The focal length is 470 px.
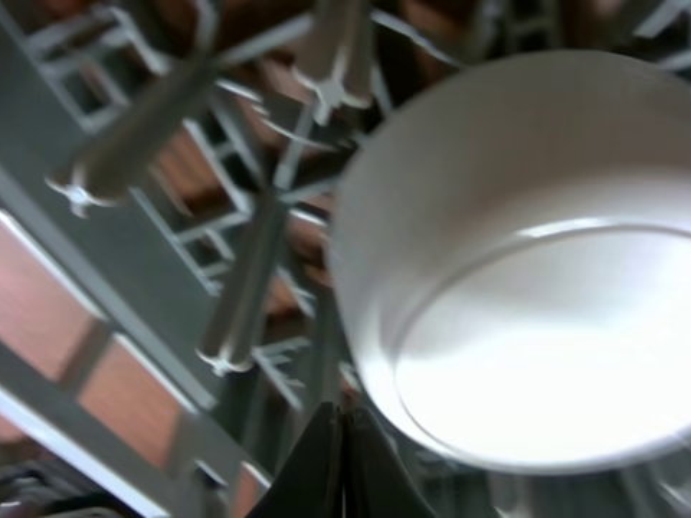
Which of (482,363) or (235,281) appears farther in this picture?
(235,281)

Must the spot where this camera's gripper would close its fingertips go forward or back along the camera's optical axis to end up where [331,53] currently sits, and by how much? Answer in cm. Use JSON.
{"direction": "back", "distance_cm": 2.0}

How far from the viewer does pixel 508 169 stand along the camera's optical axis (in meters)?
0.089

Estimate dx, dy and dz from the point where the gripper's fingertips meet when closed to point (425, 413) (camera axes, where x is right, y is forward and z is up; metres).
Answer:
(0.021, 0.024, -0.006)

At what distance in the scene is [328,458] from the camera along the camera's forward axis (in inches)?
2.76

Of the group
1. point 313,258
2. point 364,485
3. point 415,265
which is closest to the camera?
point 364,485

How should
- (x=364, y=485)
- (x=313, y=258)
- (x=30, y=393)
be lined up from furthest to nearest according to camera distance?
(x=313, y=258)
(x=30, y=393)
(x=364, y=485)

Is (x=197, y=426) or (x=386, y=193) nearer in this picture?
(x=386, y=193)

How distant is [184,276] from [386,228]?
4.53 inches

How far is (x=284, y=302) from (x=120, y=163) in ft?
0.437

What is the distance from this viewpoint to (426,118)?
0.354 ft

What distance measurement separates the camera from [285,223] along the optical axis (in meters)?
0.168

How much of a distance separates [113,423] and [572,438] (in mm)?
291

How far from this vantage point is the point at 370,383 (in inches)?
4.72

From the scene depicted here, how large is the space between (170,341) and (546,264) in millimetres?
137

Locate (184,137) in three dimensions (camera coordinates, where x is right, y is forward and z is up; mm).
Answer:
(-61, 177, 46)

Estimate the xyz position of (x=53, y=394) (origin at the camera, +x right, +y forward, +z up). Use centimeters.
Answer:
(-8.1, 12.8, -3.8)

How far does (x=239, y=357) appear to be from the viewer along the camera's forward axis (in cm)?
11.5

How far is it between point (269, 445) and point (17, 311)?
0.503 ft

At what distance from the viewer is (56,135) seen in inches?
5.89

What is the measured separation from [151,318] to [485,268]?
12.5cm

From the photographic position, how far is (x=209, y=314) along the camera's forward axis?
201mm

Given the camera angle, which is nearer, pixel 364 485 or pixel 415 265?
pixel 364 485

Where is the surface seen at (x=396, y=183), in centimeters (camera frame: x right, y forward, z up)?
(1.2, 10.7, 1.7)

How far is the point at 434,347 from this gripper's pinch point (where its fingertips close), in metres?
0.027

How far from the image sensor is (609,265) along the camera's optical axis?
8.9cm

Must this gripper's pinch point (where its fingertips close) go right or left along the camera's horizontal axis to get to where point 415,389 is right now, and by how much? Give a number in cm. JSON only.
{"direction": "right", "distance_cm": 1.8}
